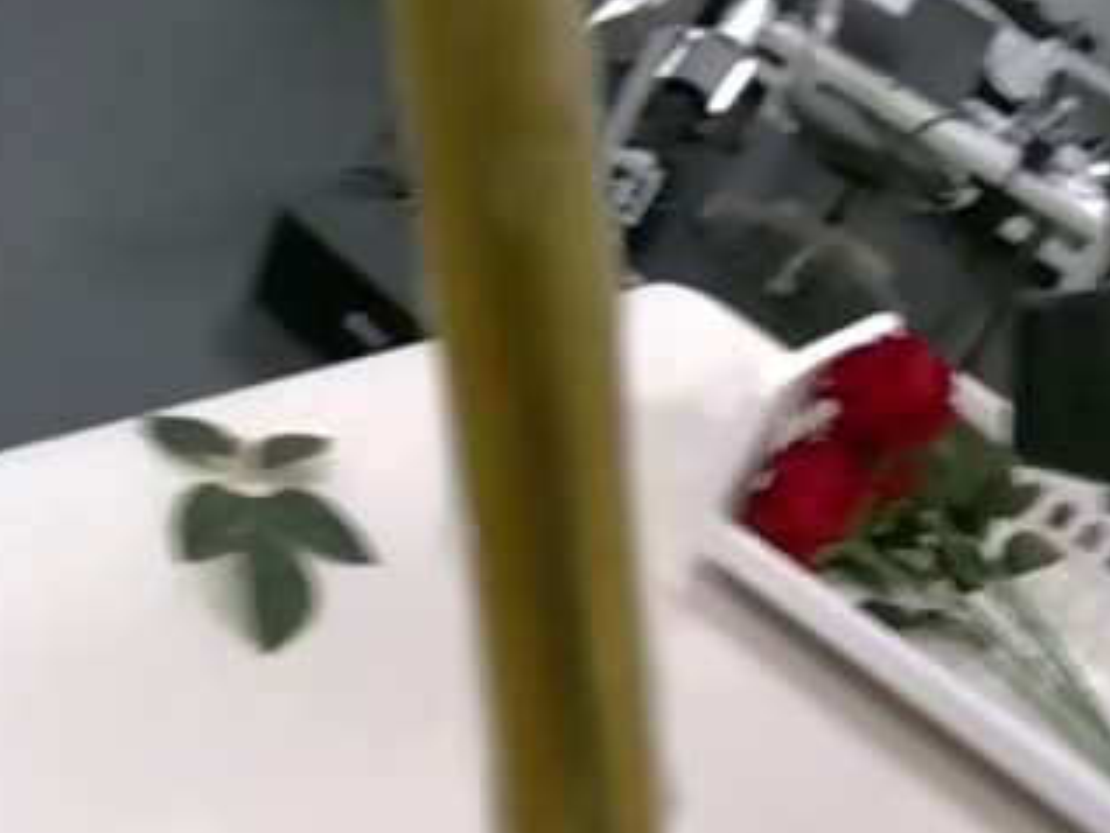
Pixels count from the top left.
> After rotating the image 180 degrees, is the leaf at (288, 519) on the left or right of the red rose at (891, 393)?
right
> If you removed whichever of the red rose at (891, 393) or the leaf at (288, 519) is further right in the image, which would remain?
the leaf
